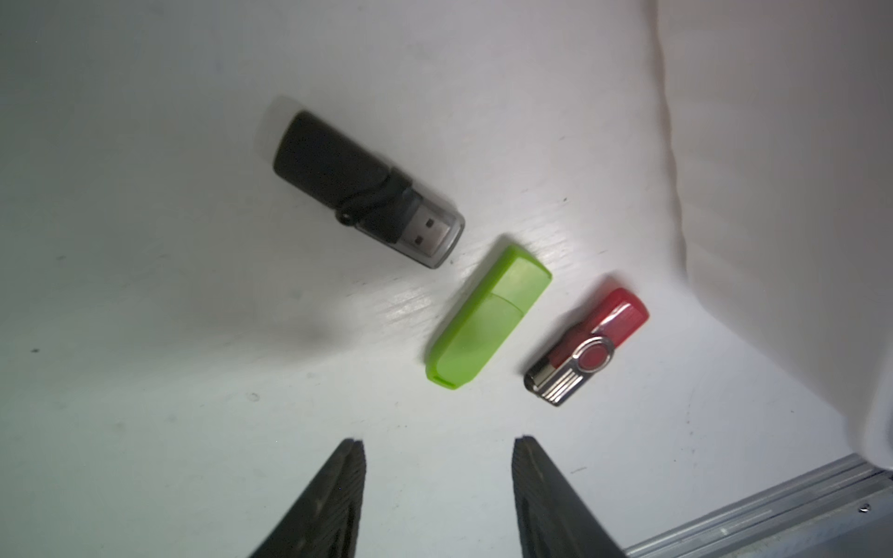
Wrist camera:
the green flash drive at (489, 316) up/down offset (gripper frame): up 26 mm
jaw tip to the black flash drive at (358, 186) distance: 78 mm
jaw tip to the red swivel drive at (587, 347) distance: 68 mm
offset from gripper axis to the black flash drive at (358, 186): left 24 mm, then up 70 mm
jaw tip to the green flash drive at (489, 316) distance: 43 mm
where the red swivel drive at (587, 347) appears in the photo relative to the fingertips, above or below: above
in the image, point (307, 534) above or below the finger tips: below
